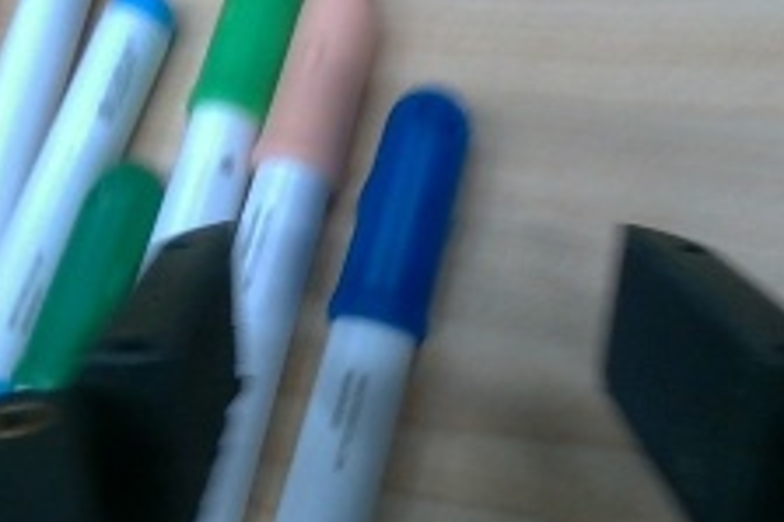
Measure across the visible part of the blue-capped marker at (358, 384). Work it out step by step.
Physical size: about 1.4 cm
Edge pixels: (318, 374), (399, 395)
Apparent size = sqrt((399 - 318)^2 + (395 - 374)^2) = 84 px
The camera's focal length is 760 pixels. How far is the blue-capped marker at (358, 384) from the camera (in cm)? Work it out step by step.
Depth = focal length * physical size / apparent size = 760 * 1.4 / 84 = 12.7 cm
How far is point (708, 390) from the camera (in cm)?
7.4
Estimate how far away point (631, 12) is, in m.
0.153
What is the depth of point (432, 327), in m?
0.137
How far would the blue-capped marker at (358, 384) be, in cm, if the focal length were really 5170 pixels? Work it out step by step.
Depth = focal length * physical size / apparent size = 5170 * 1.4 / 84 = 86.2 cm
